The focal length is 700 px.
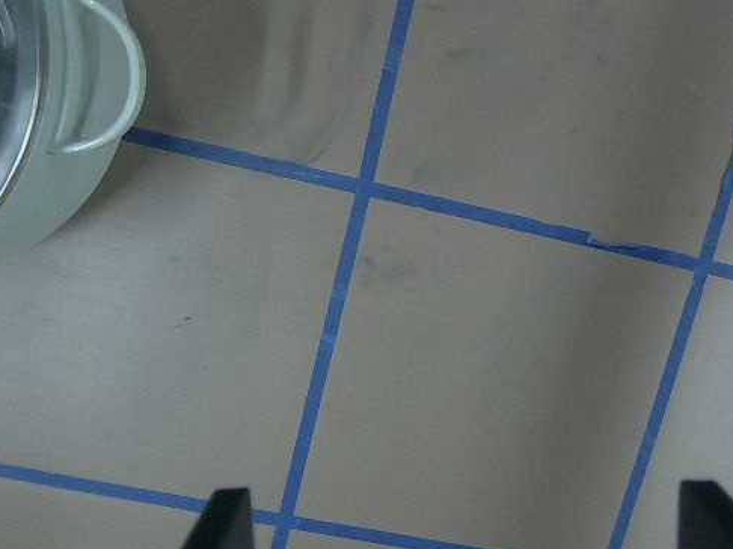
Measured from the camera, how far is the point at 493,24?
425 millimetres

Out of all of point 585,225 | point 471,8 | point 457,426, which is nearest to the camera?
point 471,8

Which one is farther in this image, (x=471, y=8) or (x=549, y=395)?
(x=549, y=395)

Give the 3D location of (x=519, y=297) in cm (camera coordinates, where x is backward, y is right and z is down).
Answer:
(-46.4, 10.3, 1.6)

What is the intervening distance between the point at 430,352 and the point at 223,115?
0.204 meters

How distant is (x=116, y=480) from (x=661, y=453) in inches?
14.82

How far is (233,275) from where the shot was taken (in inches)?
18.01

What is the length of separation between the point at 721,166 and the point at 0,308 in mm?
477

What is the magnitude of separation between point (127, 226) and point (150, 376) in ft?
0.327

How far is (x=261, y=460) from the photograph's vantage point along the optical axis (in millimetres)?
486

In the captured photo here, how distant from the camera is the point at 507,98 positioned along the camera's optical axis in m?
0.435

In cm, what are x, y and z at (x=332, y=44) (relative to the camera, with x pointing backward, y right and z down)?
(-42.6, -2.1, -14.2)

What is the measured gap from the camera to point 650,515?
50.1 cm

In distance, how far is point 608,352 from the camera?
18.62 inches

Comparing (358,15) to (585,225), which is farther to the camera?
(585,225)

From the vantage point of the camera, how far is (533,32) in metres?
0.426

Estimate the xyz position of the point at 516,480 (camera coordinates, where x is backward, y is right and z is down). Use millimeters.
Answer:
(-493, 106, 145)

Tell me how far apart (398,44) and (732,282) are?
0.277 meters

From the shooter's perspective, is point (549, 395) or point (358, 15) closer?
point (358, 15)

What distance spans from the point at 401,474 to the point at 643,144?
0.277 metres

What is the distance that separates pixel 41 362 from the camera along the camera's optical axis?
0.469 meters

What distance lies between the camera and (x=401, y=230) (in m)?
0.453

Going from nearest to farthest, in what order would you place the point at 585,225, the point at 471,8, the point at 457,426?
the point at 471,8 → the point at 585,225 → the point at 457,426
